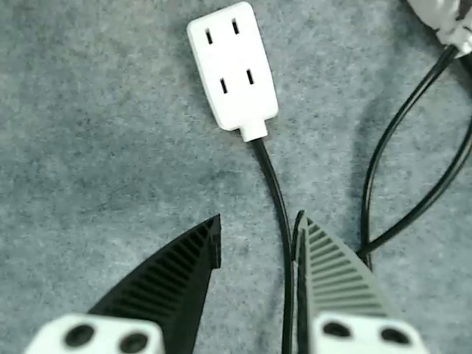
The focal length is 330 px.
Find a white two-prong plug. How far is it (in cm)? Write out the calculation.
Pixel: (226, 44)
Endpoints: (203, 84), (268, 64)
Size in the image = √((268 − 203)² + (84 − 64)²) = 68 px
True size ≈ 2.9 cm
Depth = focal length × true size ÷ size in the image = 330 × 2.9 ÷ 68 = 14.1 cm
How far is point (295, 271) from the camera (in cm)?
16.3
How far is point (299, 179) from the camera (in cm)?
15.9
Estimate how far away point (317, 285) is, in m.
0.089
